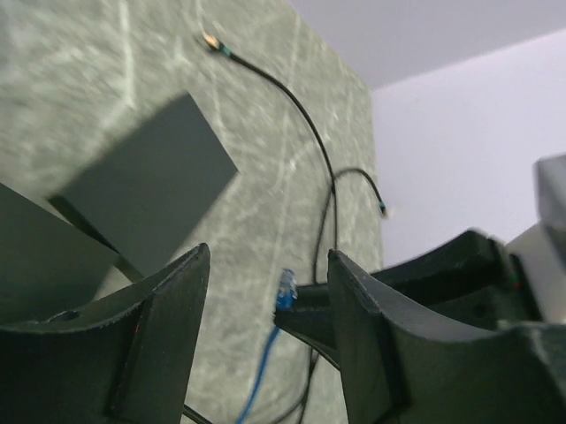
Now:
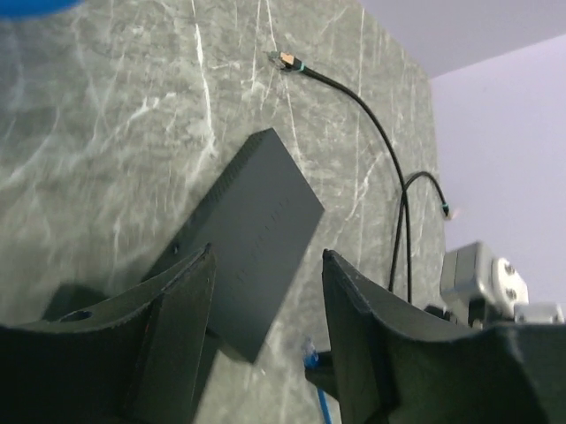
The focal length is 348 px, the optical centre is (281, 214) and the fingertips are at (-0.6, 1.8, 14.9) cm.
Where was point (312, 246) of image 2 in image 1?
[229, 205]
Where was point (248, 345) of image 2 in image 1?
[148, 265]
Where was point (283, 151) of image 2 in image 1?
[200, 118]
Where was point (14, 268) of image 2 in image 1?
out of view
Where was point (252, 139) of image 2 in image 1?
[171, 102]
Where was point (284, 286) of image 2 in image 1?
[190, 227]
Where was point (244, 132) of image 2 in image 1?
[164, 95]
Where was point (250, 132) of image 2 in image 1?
[170, 96]
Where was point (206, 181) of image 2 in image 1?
[122, 128]
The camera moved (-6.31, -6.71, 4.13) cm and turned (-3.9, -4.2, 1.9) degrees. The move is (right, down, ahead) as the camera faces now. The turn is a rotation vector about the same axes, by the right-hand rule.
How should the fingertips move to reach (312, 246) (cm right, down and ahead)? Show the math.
In image 1: (229, 205)
Lens distortion: small
Corrected for the turn = (229, 205) rotated by (3.9, 4.2, -1.9) degrees = (254, 183)
Parallax in y = 183 - 246 = -63 px
Pixels from centre = 183 - 214 = -31 px
Depth = (focal length · move down - pixels from centre · move ahead) / parallax = (348 · (-6.71) - (-31) · 4.13) / (-63) = (-2335.08 - (-128.03)) / (-63) = -2207.05 / (-63) = 35.0 cm
Right of the camera = (x - centre x) · depth / focal length = (312 - 281) · 35.0 / 348 = 3.1 cm
Down from the camera = (y - centre y) · depth / focal length = (246 - 214) · 35.0 / 348 = 3.2 cm
Offset = (right, down, depth) - fingertips = (3.1, 3.2, 35.0) - (-0.6, 1.8, 14.9) = (3.7, 1.4, 20.1) cm
Is that point where the fingertips would close? no
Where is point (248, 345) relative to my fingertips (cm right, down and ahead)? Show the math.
In image 1: (148, 265)
Lens distortion: small
Corrected for the turn = (148, 265) rotated by (3.9, 4.2, -1.9) degrees = (179, 244)
Parallax in y = 244 - 345 = -101 px
Pixels from centre = 244 - 214 = 30 px
Depth = (focal length · move down - pixels from centre · move ahead) / parallax = (348 · (-6.71) - 30 · 4.13) / (-101) = (-2335.08 - 123.9) / (-101) = -2458.98 / (-101) = 24.3 cm
Right of the camera = (x - centre x) · depth / focal length = (248 - 281) · 24.3 / 348 = -2.3 cm
Down from the camera = (y - centre y) · depth / focal length = (345 - 214) · 24.3 / 348 = 9.1 cm
Offset = (right, down, depth) - fingertips = (-2.3, 9.1, 24.3) - (-0.6, 1.8, 14.9) = (-1.7, 7.3, 9.4) cm
Is that point where the fingertips would close? no
